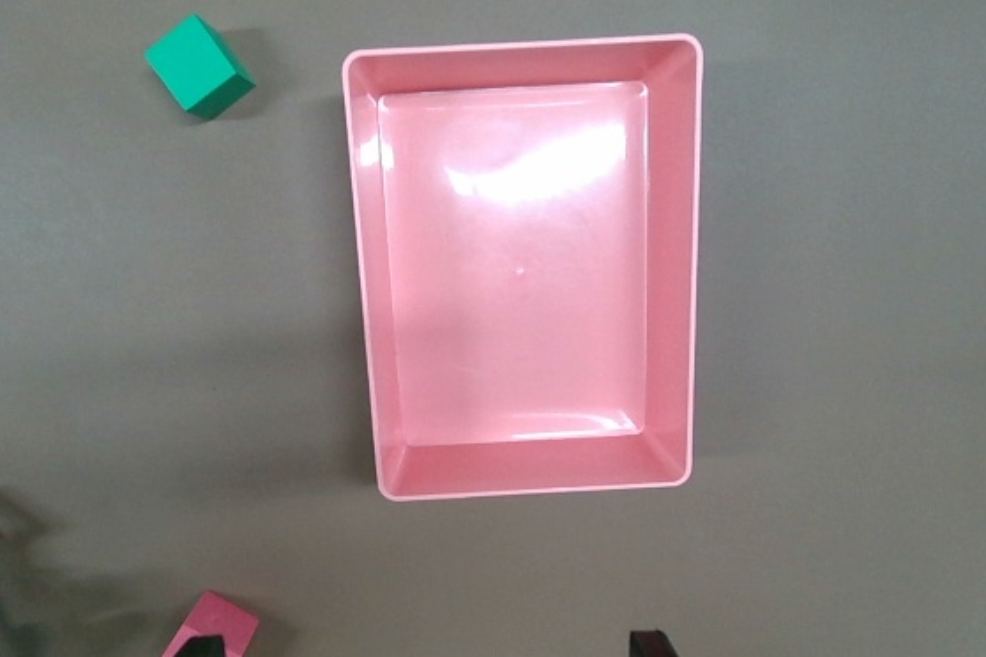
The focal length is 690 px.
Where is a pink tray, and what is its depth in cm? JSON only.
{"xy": [527, 170], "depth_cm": 56.0}
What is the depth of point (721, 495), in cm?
63.4
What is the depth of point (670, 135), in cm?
50.6
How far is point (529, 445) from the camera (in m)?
0.608
